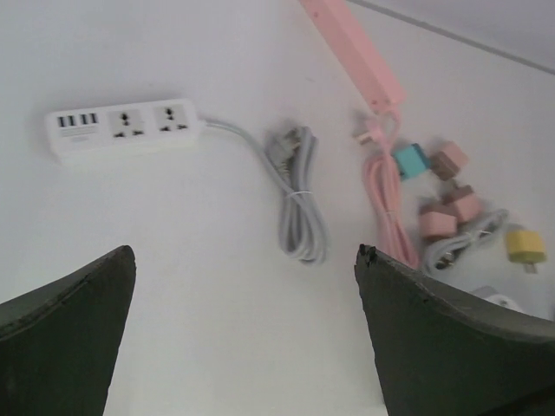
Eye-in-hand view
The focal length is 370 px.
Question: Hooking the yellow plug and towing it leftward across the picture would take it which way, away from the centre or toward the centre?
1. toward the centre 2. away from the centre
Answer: 1. toward the centre

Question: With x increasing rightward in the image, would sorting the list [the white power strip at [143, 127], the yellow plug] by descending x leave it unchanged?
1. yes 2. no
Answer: 2. no

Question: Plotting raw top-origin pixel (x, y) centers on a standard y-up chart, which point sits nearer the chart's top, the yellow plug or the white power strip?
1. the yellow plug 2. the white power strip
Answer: 1. the yellow plug

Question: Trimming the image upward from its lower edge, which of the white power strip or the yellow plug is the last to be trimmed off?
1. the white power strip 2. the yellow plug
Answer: 1. the white power strip

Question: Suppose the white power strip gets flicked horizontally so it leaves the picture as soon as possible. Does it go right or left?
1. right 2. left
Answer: 2. left

